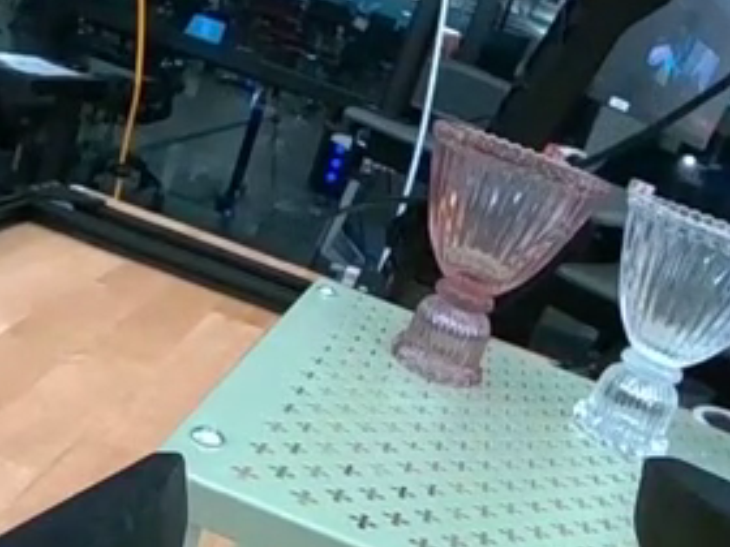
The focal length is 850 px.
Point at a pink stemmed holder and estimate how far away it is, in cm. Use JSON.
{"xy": [512, 196], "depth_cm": 29.2}
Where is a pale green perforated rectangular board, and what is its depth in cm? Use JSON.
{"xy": [394, 480], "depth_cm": 23.8}
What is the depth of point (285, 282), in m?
0.822
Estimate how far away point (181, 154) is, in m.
3.059
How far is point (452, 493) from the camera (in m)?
0.241
